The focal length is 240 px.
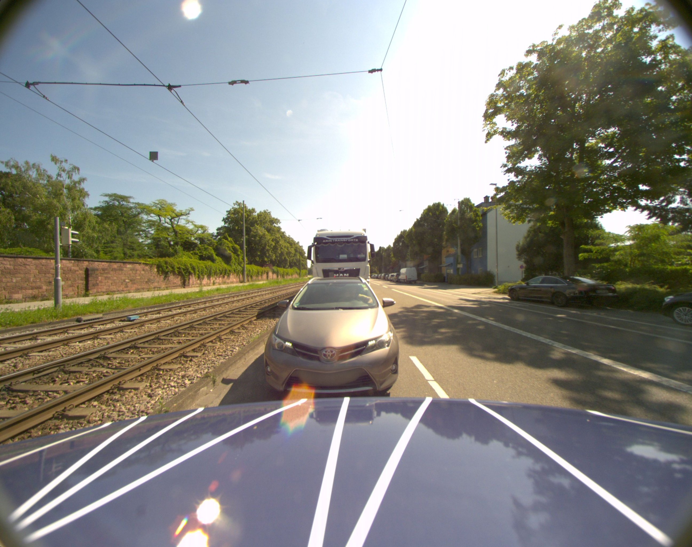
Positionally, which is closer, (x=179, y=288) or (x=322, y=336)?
(x=322, y=336)

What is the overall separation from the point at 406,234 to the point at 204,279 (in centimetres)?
4026

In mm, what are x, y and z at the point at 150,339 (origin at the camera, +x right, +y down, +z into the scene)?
(-4987, 1595, 6159)

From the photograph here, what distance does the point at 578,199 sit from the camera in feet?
40.1

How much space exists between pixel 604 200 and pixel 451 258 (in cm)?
2399

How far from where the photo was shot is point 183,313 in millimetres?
10879

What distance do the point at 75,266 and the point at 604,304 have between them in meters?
25.4

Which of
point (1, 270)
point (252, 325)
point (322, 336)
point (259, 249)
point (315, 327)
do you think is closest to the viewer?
point (322, 336)

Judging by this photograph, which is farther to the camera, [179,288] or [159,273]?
[179,288]

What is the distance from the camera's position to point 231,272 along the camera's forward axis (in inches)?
1192

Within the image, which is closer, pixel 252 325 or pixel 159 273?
pixel 252 325

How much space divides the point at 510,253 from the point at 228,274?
3510 centimetres

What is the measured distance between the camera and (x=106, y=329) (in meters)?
7.72

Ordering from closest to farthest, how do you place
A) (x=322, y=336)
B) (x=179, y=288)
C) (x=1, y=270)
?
1. (x=322, y=336)
2. (x=1, y=270)
3. (x=179, y=288)

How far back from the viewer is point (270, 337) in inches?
126

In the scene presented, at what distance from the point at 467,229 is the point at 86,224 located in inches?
1653

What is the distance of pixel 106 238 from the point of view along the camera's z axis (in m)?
28.5

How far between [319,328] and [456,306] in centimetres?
991

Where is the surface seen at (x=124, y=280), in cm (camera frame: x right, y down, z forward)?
(-1442, 26, 1572)

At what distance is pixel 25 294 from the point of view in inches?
429

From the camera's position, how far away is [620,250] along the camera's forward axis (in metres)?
14.7

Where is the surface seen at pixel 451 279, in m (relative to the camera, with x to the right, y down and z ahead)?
(13.99, 0.49, 32.59)

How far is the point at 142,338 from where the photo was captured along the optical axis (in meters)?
6.48
